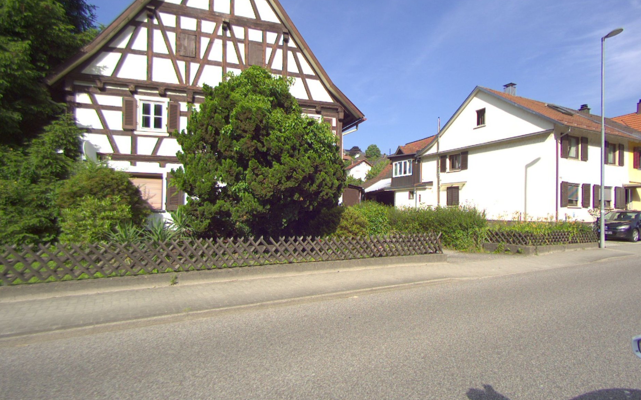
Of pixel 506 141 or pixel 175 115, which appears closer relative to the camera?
pixel 175 115

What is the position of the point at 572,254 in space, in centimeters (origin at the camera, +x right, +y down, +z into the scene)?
(783, 165, 1053)

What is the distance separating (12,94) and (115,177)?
3.82 metres

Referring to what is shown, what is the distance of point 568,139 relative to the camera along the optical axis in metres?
19.0

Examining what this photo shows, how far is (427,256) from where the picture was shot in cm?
869

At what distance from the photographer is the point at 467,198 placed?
22791 mm

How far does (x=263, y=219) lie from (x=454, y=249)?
7556 mm

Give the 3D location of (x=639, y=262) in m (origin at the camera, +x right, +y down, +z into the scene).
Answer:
(8.99, 1.71, 9.55)

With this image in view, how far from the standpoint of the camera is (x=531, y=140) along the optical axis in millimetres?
19053

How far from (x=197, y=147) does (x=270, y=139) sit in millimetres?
2001

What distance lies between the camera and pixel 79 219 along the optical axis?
7307mm

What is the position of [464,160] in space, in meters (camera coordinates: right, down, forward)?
(9.78, -2.58, 23.16)

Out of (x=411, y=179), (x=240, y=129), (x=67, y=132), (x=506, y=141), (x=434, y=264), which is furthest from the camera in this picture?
(x=411, y=179)

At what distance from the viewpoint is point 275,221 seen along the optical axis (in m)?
8.19

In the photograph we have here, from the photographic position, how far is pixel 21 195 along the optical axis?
857 centimetres

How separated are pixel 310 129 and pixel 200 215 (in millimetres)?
3186

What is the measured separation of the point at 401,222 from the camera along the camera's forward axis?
54.4ft

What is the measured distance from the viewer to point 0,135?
370 inches

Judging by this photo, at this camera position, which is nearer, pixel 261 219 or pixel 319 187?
pixel 319 187

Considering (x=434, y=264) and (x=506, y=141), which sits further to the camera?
(x=506, y=141)

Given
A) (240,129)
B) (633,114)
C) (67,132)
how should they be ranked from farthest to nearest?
(633,114), (67,132), (240,129)

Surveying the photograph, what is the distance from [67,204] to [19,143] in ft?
10.3

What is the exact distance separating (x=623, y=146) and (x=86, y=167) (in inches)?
1125
